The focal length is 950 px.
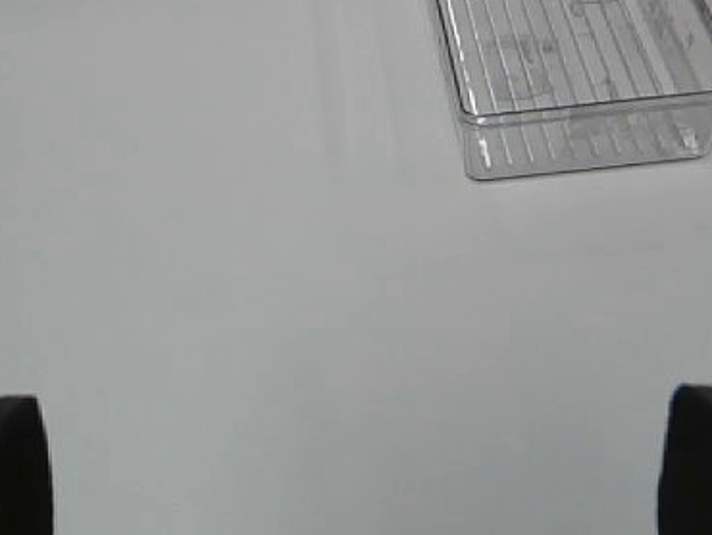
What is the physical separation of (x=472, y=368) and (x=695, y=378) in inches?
3.61

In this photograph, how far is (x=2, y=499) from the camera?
0.349ft

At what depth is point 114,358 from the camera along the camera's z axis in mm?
421

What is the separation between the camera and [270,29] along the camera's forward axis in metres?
0.551

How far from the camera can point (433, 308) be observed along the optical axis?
0.428 m

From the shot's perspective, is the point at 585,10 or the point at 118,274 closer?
the point at 118,274

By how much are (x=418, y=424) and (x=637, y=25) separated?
28.3 centimetres

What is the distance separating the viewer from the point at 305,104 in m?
0.512

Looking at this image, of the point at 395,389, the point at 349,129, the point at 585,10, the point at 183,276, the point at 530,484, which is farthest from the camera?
the point at 585,10

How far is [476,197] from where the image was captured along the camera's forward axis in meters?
0.467

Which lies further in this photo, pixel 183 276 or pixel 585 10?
pixel 585 10

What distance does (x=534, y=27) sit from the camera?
1.781ft

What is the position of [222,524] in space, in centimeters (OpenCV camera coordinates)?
(-5.1, 9.8, 37.3)

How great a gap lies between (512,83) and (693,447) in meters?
0.423

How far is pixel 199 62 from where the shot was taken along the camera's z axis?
0.537 m

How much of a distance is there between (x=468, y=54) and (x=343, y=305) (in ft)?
0.604

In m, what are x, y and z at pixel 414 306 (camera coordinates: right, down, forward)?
(0.026, 0.018, 0.429)

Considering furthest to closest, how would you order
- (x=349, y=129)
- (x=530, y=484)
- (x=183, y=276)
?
(x=349, y=129) > (x=183, y=276) > (x=530, y=484)

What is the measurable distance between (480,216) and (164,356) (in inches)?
6.41

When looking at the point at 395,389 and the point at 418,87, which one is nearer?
the point at 395,389

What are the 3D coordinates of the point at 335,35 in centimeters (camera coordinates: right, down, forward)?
(-1.2, -13.5, 54.5)

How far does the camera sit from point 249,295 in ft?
1.433

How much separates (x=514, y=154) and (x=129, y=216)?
7.57 inches
